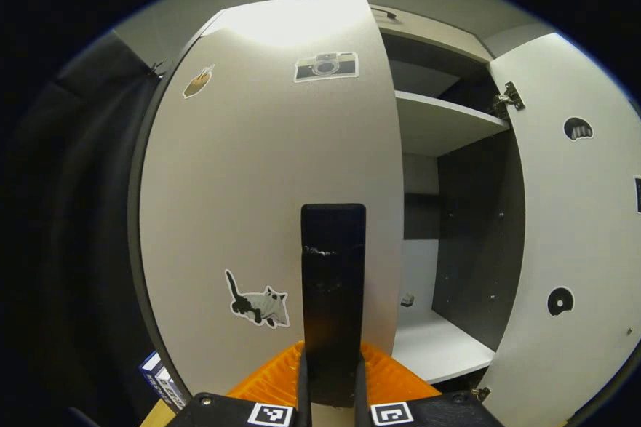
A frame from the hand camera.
Tell me the distance from the camera to the long black vertical bar handle at (332, 220).
A. 144 mm
B. 102 mm
B
For my lab report, what is the width of the long black vertical bar handle at (332, 220)?
A. 49 mm
B. 10 mm
C. 28 mm
D. 17 mm
C
I want to know how far the long black vertical bar handle at (332, 220) is from the black-and-white cat sticker at (257, 305).
A. 91 mm
B. 50 mm
A
